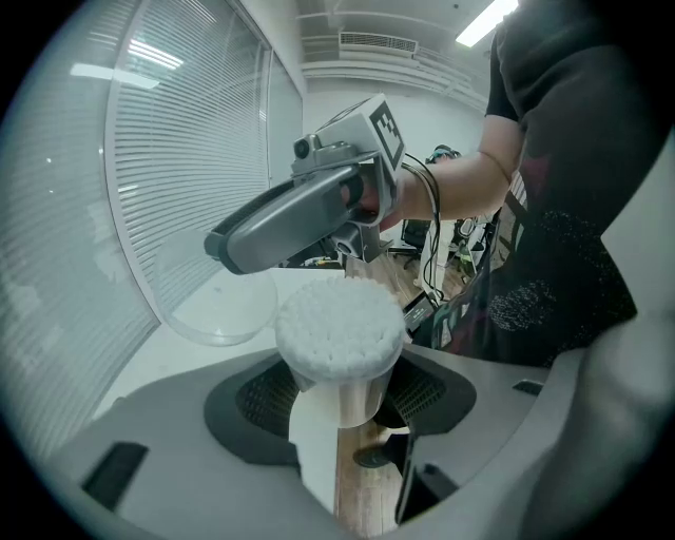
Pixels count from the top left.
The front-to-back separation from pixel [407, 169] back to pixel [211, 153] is 359 mm.
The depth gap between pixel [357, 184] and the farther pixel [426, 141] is 1750 mm.
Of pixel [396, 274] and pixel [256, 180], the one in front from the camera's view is pixel [256, 180].
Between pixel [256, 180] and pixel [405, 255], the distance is 2420 mm.
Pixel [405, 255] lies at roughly 2605 mm from the camera.
